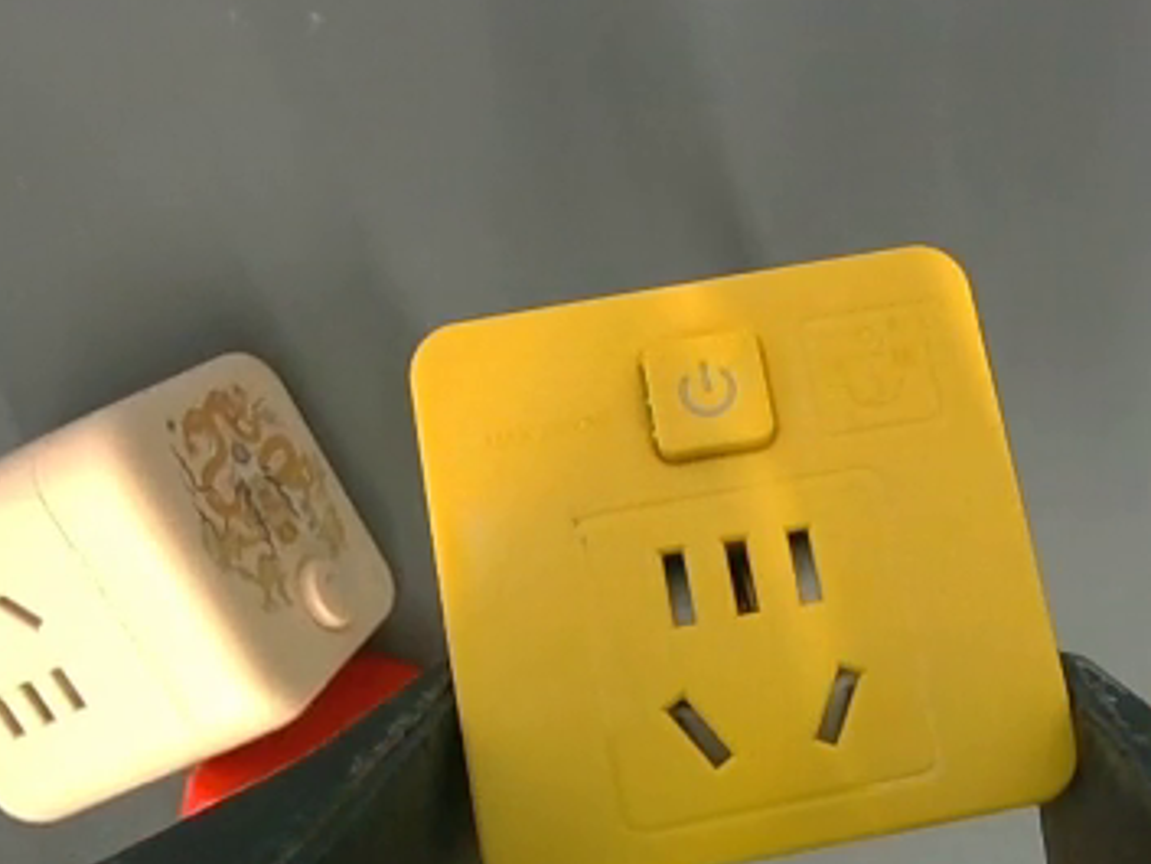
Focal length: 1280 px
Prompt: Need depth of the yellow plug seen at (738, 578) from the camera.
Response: Approx. 0.125 metres

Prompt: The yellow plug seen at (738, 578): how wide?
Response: Approx. 0.057 metres

